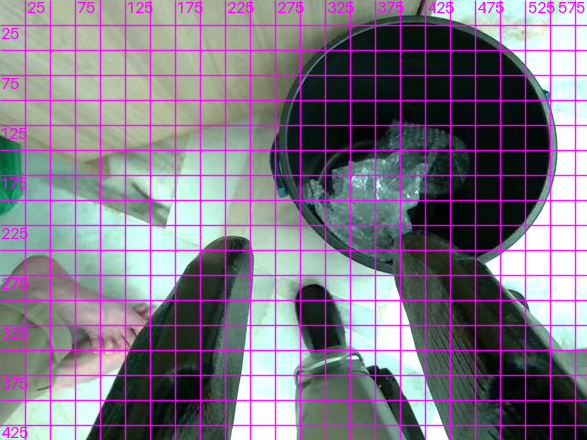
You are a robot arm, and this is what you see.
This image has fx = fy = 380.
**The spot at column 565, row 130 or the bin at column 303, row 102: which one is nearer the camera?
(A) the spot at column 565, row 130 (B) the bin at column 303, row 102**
B

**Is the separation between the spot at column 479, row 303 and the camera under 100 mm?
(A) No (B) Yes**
B

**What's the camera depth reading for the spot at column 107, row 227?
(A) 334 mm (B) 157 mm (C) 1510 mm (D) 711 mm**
D

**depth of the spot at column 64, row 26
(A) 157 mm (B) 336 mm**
B

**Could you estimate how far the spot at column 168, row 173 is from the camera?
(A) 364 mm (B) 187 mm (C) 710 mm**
C

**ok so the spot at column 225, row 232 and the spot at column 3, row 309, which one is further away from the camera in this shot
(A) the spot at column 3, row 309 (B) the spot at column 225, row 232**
B

